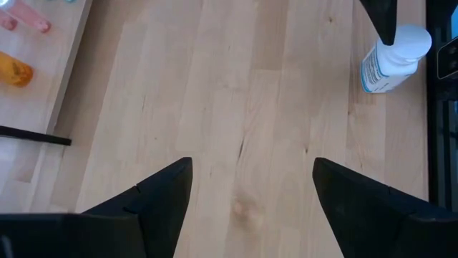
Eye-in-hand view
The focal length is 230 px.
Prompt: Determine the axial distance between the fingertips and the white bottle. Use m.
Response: 0.16

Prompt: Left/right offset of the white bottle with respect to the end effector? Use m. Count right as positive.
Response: 0.16

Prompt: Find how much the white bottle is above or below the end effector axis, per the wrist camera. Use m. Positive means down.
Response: -0.04

